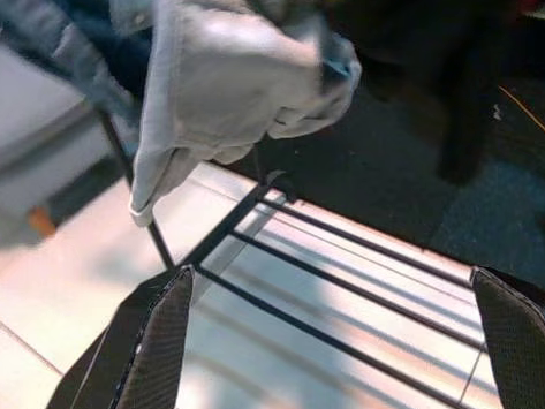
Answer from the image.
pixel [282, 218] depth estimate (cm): 101.2
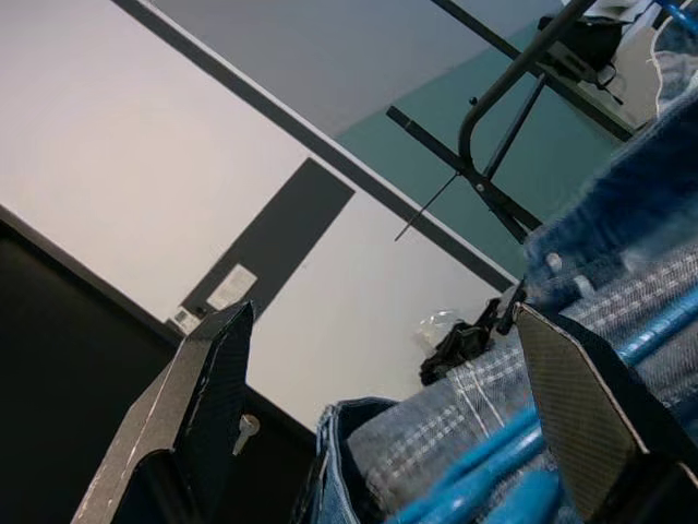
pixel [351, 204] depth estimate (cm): 149.5
